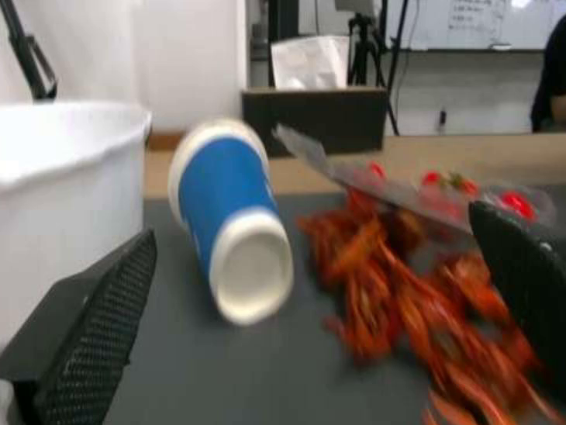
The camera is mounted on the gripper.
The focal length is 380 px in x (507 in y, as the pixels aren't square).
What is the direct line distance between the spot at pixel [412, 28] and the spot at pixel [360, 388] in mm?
Straight line: 2578 mm.
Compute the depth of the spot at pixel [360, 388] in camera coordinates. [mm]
Its depth is about 217 mm.
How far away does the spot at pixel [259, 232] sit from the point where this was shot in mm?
240 mm or so.
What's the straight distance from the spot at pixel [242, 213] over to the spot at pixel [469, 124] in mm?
They're about 3069 mm apart.
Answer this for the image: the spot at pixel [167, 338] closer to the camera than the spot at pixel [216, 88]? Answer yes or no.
yes
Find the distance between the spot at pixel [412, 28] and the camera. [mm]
That's 2455 mm.
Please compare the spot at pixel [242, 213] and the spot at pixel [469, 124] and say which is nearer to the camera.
The nearer one is the spot at pixel [242, 213].
